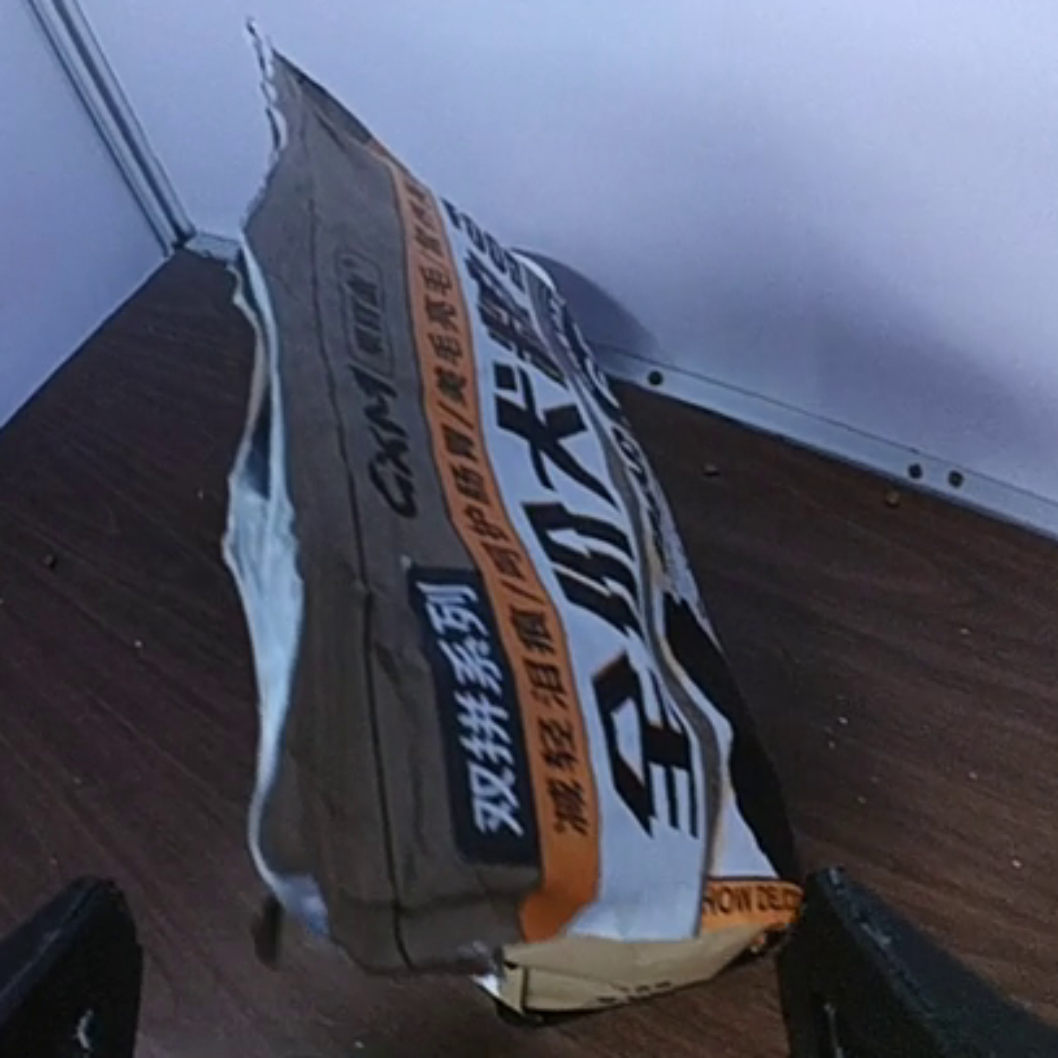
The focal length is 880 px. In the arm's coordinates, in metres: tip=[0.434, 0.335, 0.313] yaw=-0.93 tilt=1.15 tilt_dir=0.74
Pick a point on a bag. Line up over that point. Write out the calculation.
Bag: at (516, 791)
Where the gripper would land: (618, 1050)
Error right in the image ≈ 0.000 m
Error up in the image ≈ 0.035 m
Image right, in the arm's axes = (cos(yaw), sin(yaw)) = (cos(-0.93), sin(-0.93)) = (0.598, -0.802)
Image up, in the arm's axes = (-sin(yaw), cos(yaw)) = (0.802, 0.598)
Move = error right × image right + error up × image up = 0.000 × (0.598, -0.802) + 0.035 × (0.802, 0.598) = (0.028, 0.021) m
New position = tip + move = (0.434, 0.335) + (0.028, 0.021) = (0.462, 0.356) m
Length of the move = √(0.028² + 0.021²) = 0.035 m
Lined up before moving (within 0.02 m)? 0.035 ≥ 0.02, so no
